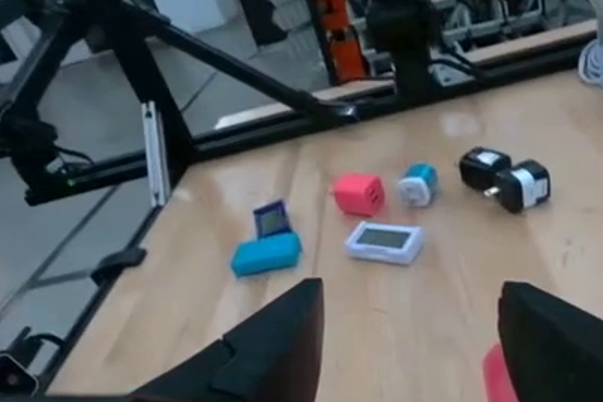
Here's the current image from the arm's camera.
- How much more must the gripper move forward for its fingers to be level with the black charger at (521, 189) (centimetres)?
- 29.5 centimetres
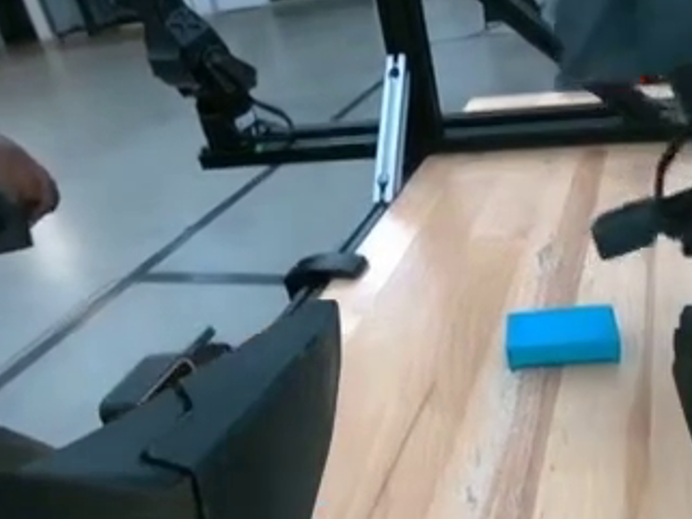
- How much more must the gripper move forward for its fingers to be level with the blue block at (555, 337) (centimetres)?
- 23.9 centimetres
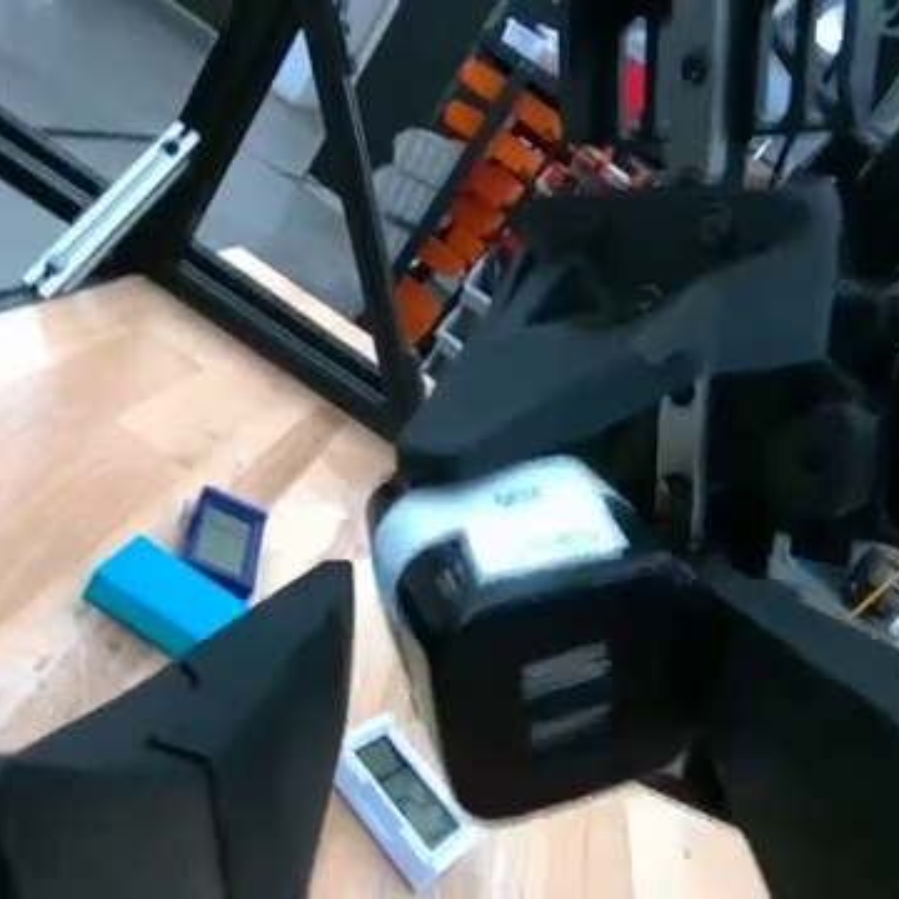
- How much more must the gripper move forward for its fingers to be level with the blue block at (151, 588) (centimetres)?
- 17.9 centimetres
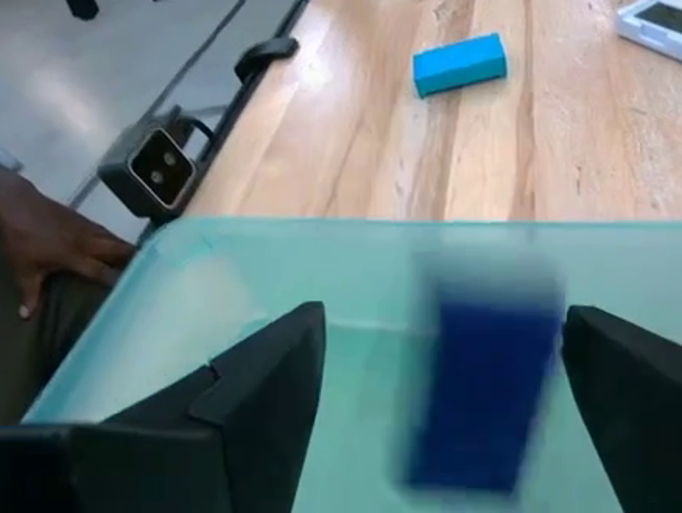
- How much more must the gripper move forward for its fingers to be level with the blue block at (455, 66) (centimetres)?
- 25.8 centimetres
